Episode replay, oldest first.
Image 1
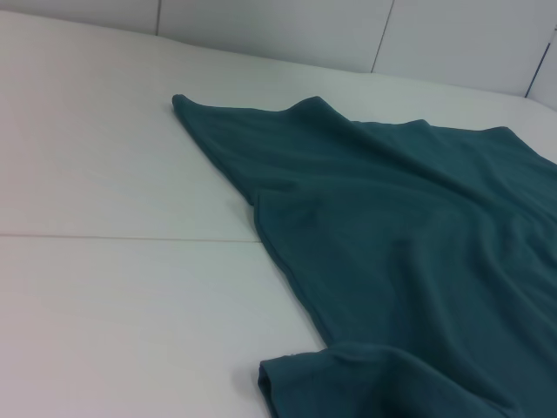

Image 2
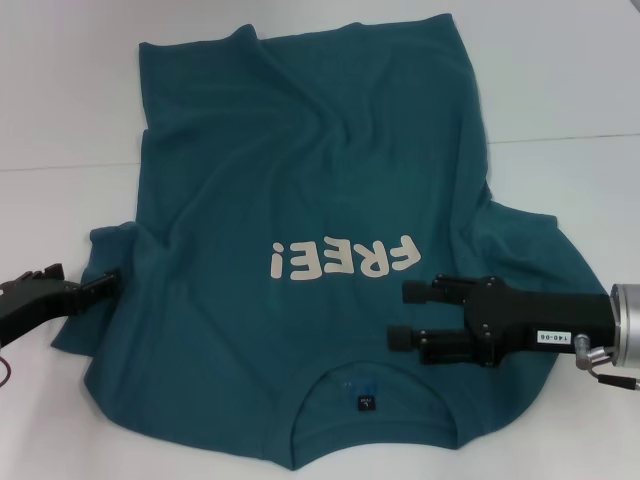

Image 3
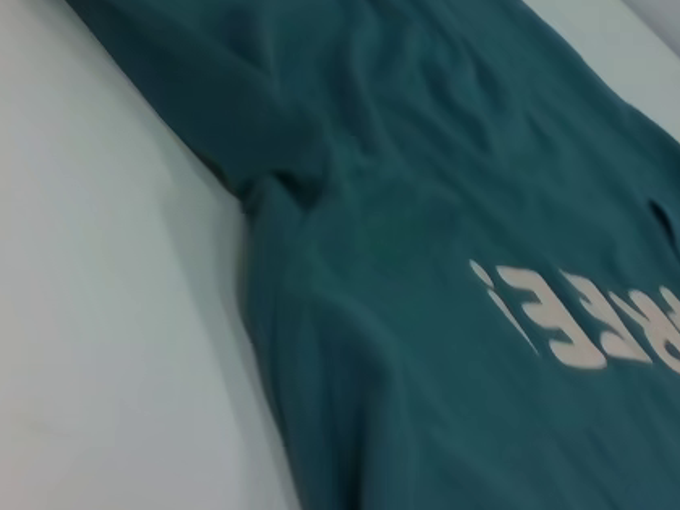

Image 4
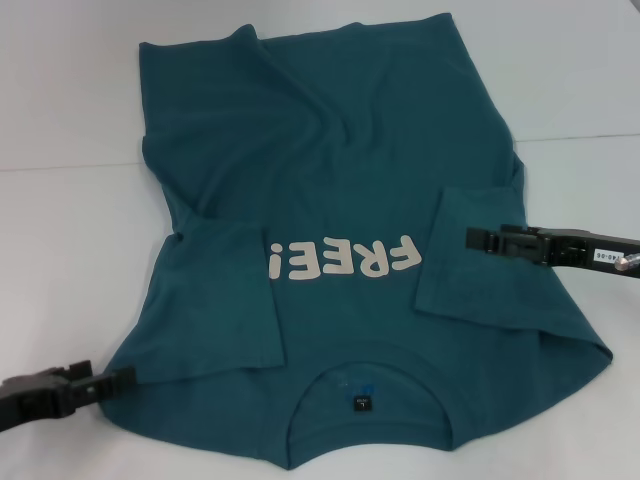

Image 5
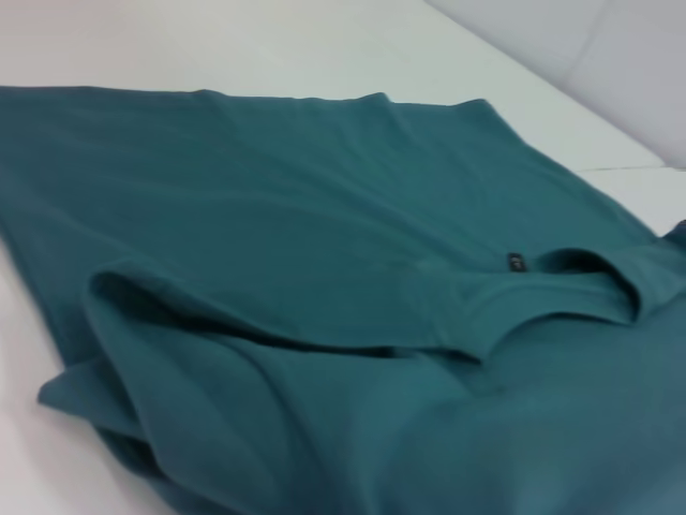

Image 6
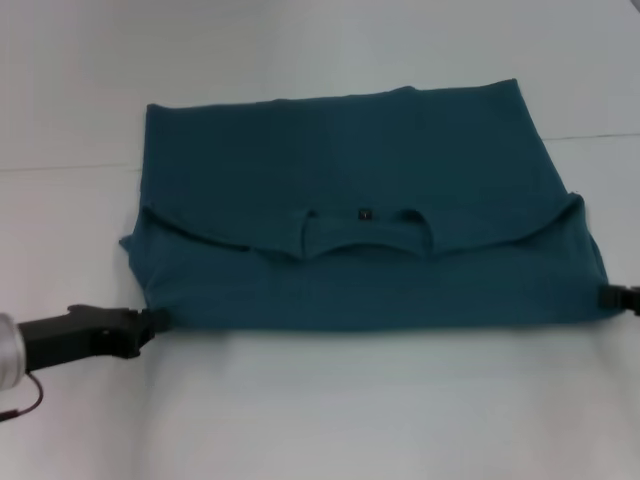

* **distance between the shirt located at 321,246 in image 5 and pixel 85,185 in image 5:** 136 millimetres.
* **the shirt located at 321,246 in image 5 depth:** 390 millimetres.
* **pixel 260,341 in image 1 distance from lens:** 280 millimetres.
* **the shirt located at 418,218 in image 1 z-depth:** 455 millimetres.
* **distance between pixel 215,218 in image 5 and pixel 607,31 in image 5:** 709 millimetres.
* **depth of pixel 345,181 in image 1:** 491 millimetres.
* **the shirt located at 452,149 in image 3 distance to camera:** 476 millimetres.
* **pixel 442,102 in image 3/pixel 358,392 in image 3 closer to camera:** Pixel 358,392 in image 3.
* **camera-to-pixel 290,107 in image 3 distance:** 337 millimetres.
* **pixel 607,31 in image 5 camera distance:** 868 millimetres.
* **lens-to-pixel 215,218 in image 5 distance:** 374 millimetres.
